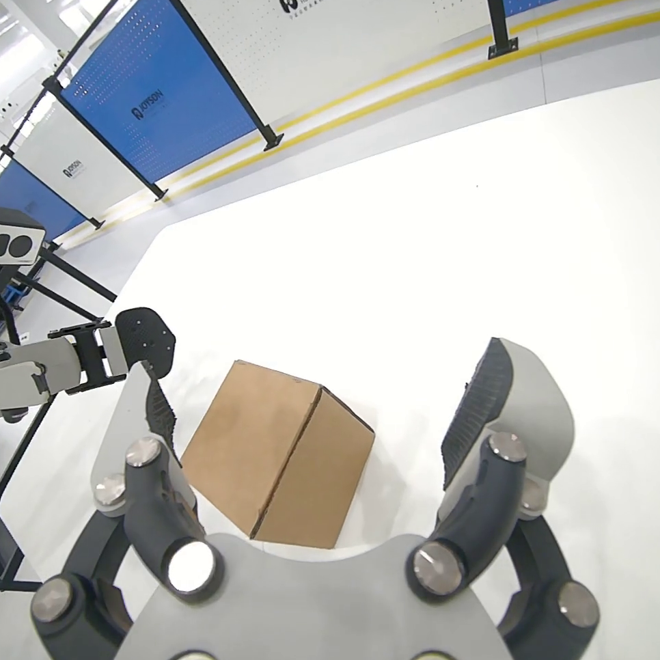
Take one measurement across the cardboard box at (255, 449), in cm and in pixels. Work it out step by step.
Actual size ≈ 11.1 cm
Edges: (198, 428), (356, 487)
Size in pixels = √((356 − 198)² + (487 − 428)²) = 169 px
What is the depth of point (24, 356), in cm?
21.1
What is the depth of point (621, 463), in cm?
16.5
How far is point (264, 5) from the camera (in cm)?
132.4
